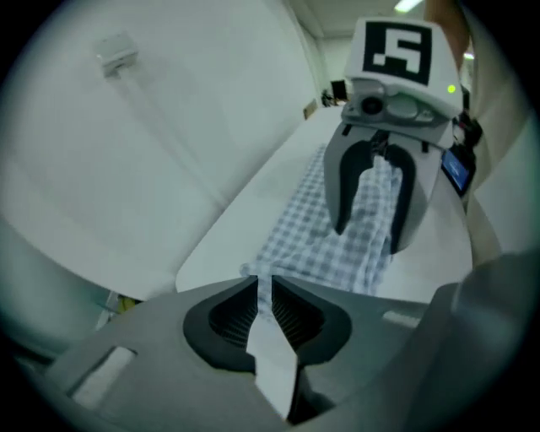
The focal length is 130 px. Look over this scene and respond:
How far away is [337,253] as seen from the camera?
19.3 centimetres

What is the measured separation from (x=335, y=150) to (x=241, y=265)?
0.244 m

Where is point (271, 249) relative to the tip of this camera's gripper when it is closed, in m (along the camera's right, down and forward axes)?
(0.000, 0.016, 0.134)

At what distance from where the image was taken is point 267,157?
0.564 m

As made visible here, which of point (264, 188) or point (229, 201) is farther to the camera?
point (229, 201)

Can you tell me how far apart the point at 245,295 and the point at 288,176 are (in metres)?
0.329

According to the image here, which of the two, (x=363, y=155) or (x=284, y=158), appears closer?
(x=363, y=155)

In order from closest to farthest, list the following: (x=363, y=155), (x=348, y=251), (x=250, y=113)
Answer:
(x=363, y=155) < (x=348, y=251) < (x=250, y=113)

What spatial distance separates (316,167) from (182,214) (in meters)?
0.381

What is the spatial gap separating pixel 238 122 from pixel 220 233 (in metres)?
0.382

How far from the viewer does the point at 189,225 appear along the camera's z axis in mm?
317

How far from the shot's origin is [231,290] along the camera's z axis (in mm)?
77

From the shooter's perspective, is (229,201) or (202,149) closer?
(202,149)

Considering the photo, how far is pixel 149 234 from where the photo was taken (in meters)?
0.230

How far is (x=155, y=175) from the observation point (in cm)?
22.4

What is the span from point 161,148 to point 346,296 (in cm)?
38.4

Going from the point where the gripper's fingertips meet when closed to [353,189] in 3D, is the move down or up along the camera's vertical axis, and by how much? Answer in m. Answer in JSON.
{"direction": "up", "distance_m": 0.078}

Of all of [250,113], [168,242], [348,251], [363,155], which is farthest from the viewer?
[250,113]

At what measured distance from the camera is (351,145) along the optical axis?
0.097 metres

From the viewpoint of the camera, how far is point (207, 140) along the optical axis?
317 millimetres

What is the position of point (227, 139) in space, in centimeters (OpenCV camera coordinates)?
(-12.9, -24.3, 37.0)

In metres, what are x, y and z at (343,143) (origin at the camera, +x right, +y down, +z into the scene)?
(0.074, -0.068, 0.103)

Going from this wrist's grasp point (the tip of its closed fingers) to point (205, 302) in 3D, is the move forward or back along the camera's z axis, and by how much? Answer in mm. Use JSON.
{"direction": "back", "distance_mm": 51}

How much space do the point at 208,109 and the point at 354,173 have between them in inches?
16.19

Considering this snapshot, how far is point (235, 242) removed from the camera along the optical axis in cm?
28.6

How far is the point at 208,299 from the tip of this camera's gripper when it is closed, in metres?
0.064

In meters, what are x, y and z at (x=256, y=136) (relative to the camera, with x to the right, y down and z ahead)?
(-0.046, -0.323, 0.479)
